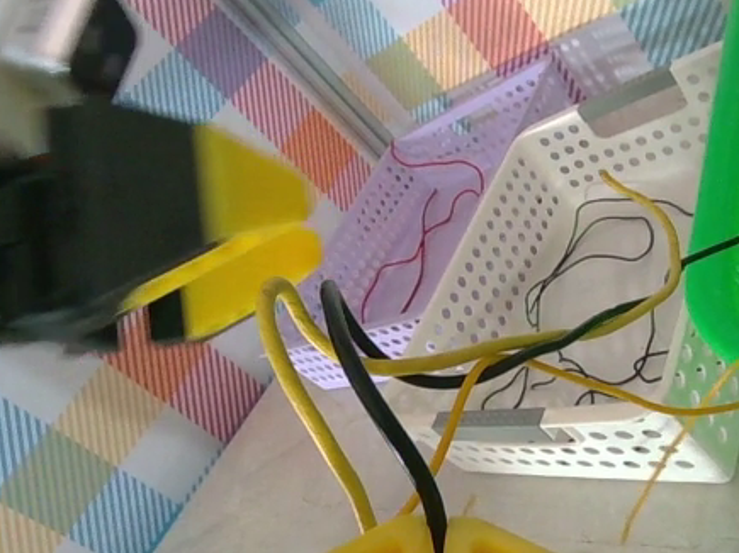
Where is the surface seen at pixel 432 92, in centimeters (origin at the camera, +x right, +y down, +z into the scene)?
(8.2, -23.5, 85.9)

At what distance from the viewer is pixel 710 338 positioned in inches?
9.97

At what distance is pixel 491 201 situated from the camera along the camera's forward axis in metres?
0.53

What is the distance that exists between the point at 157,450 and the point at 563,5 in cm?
66.3

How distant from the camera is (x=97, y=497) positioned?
0.77 meters

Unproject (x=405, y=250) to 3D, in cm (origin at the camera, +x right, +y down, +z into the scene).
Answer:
(4.3, -3.0, 78.3)

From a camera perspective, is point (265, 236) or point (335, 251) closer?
point (265, 236)

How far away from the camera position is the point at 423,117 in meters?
0.91

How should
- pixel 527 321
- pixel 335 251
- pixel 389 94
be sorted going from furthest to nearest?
pixel 389 94
pixel 335 251
pixel 527 321

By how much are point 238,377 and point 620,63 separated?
1.898 feet

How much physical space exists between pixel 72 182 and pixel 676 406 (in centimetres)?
24.6

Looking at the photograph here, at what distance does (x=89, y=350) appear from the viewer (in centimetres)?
22.4

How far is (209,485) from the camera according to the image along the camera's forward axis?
2.469 feet

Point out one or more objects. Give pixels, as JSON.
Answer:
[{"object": "yellow cable", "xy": [311, 414]}, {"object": "black cable", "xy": [383, 401]}]

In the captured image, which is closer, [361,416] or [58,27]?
[58,27]

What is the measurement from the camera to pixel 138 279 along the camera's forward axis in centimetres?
18.5

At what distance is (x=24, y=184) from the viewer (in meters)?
0.20

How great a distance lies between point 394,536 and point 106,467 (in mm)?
775
